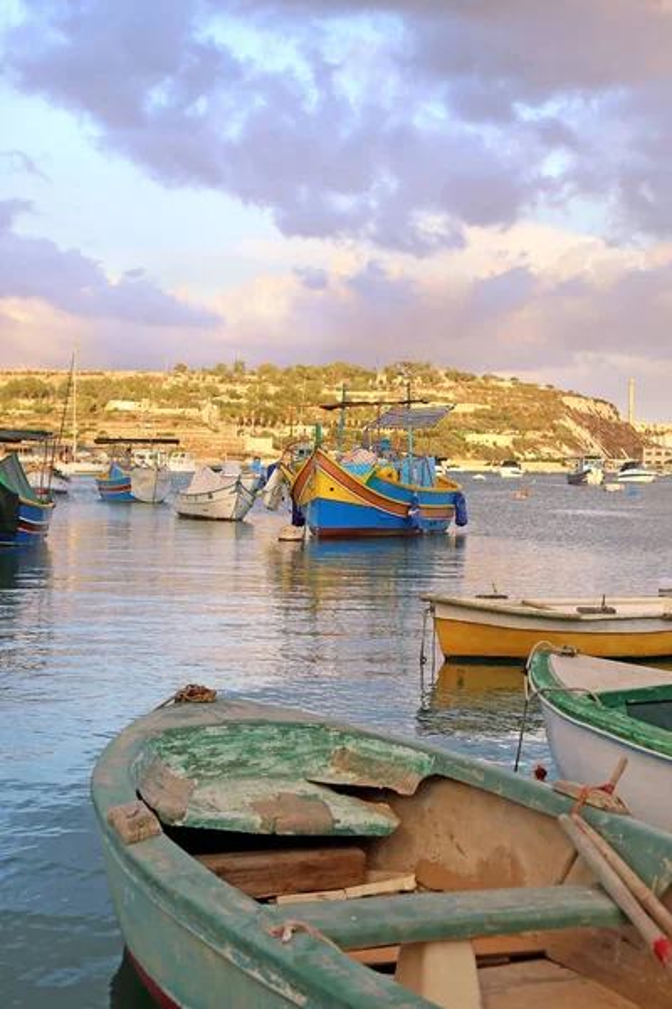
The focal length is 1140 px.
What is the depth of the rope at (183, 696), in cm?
695.7
